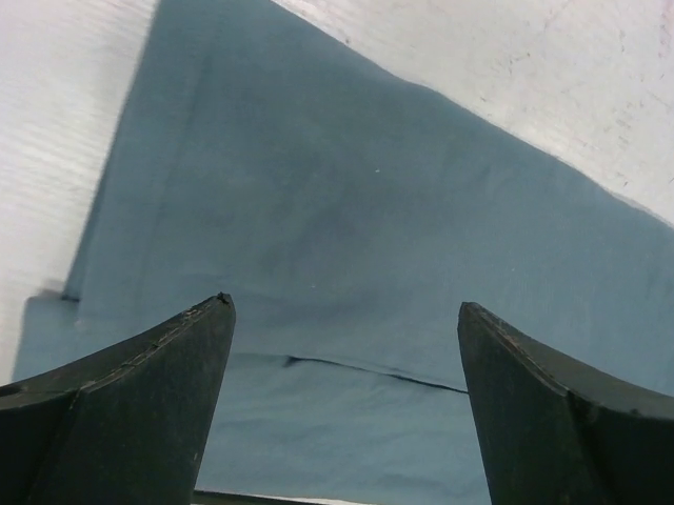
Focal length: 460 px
Relative to the camera, point (112, 395) sits at a depth of 3.2 inches.
From the look of it, point (608, 126) is 9.5 inches from the camera.
In this photo, of point (149, 406) and point (324, 61), the one closer to the camera is point (149, 406).
The camera is separated from point (16, 391) by 3.0 inches.
The camera's distance to point (137, 435) comes out to 3.5 inches.
